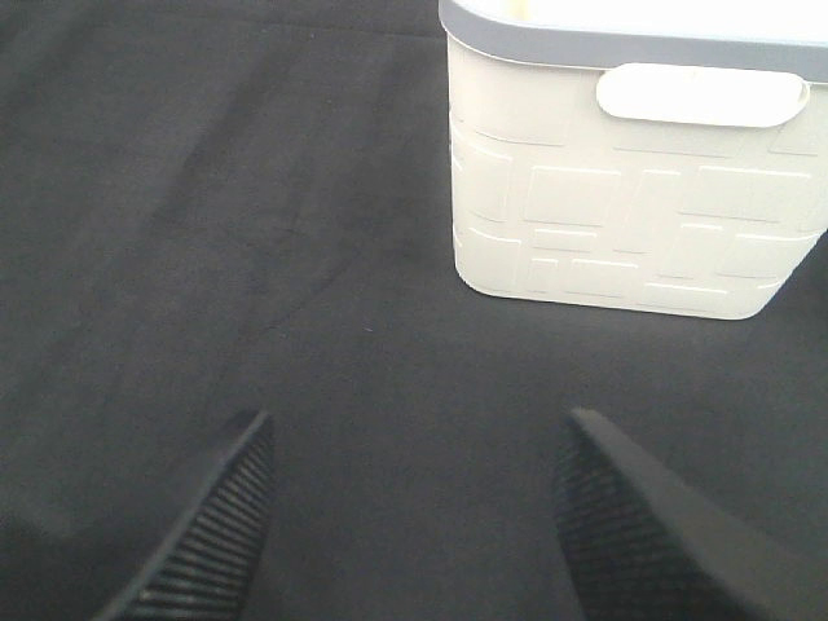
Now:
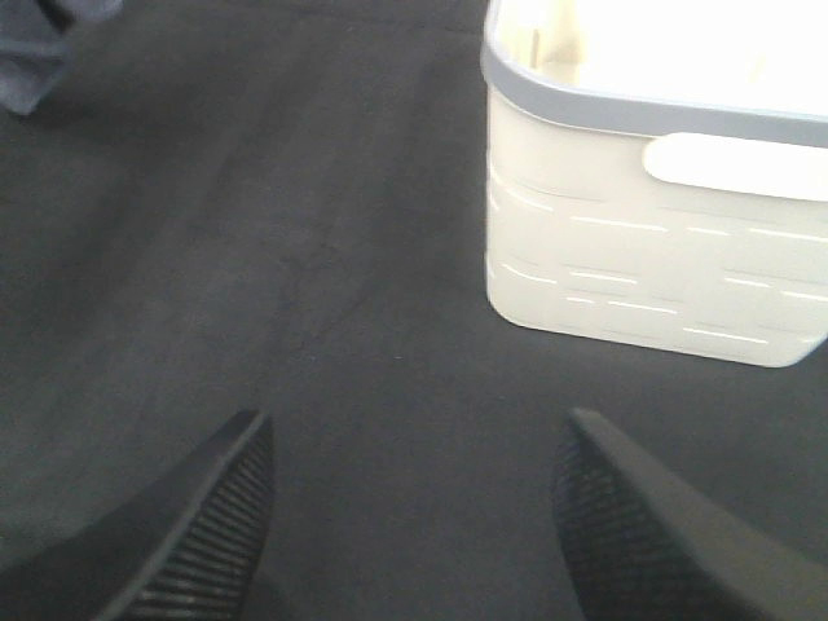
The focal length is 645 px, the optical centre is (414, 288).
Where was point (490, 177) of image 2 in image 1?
[452, 138]
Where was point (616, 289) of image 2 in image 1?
[580, 245]
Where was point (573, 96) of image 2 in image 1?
[525, 28]
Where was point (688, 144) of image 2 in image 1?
[637, 73]
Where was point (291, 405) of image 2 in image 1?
[262, 381]
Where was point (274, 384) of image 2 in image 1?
[244, 362]
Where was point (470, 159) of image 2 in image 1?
[432, 147]
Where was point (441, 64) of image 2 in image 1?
[401, 64]
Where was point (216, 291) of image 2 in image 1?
[182, 278]
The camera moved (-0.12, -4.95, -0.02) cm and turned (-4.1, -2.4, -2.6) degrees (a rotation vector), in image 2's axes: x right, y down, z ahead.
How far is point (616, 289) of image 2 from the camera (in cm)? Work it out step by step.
Same point in image 1: (580, 245)
Lens distortion: small
With the camera's turn undone = (580, 245) rotated by (4.1, 2.4, 2.6) degrees = (613, 206)
Parallax in y = 206 - 289 = -83 px
Pixels from centre = 206 - 288 = -82 px
Depth = (focal length · move down - pixels from centre · move ahead) / parallax = (645 · (-4.95) - (-82) · (-0.02)) / (-83) = (-3192.75 - 1.64) / (-83) = -3194.39 / (-83) = 38.5 cm
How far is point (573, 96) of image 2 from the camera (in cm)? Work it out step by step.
Same point in image 1: (525, 28)
Lens distortion: small
With the camera's turn undone = (525, 28) rotated by (4.1, 2.4, 2.6) degrees = (570, -24)
Parallax in y = -24 - 96 = -120 px
Pixels from centre = -24 - 288 = -312 px
Depth = (focal length · move down - pixels from centre · move ahead) / parallax = (645 · (-4.95) - (-312) · (-0.02)) / (-120) = (-3192.75 - 6.24) / (-120) = -3198.99 / (-120) = 26.7 cm
